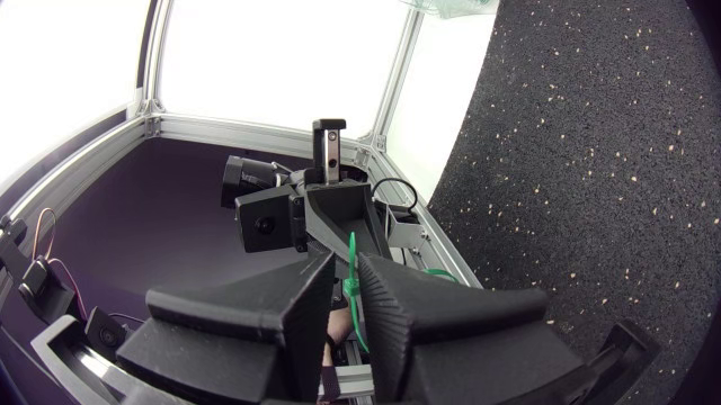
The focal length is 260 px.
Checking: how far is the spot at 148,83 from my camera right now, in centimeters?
54.0 cm
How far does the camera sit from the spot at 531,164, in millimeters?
270 mm
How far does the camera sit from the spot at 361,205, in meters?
0.183 m
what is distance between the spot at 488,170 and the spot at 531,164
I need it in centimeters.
8.2 cm
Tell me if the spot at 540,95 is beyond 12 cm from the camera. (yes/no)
yes
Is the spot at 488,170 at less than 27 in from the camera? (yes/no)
yes
